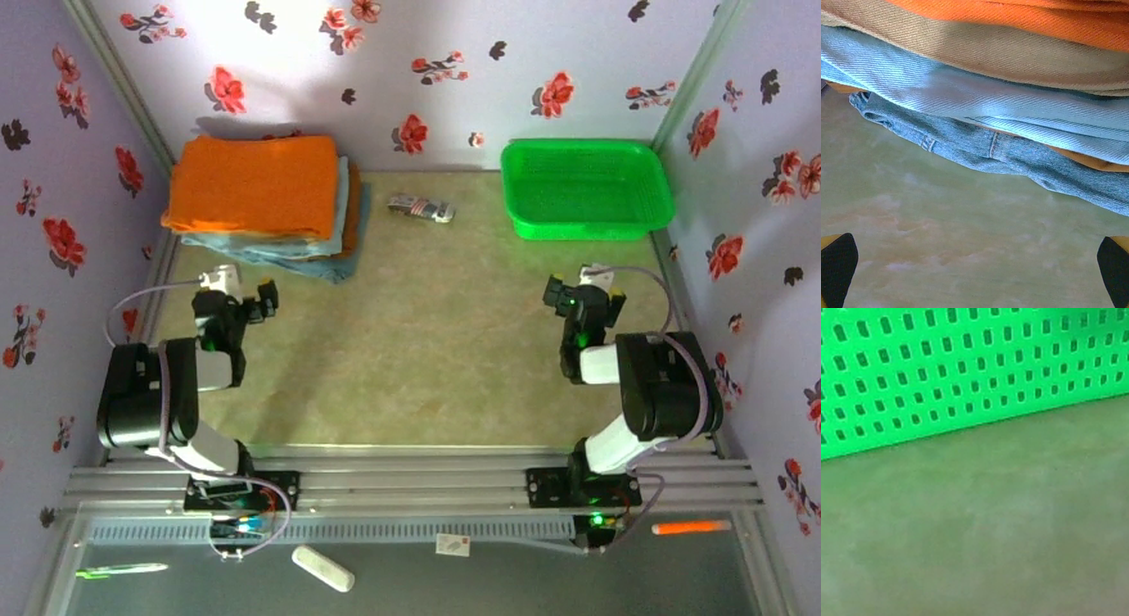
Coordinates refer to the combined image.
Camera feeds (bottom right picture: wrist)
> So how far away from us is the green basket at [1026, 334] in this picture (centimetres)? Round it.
~22 cm
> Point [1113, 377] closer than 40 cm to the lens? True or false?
true
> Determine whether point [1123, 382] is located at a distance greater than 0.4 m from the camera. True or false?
false
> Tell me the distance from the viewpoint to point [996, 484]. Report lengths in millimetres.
~239 mm
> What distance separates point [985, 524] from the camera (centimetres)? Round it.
~22 cm
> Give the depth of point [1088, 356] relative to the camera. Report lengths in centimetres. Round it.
~23 cm
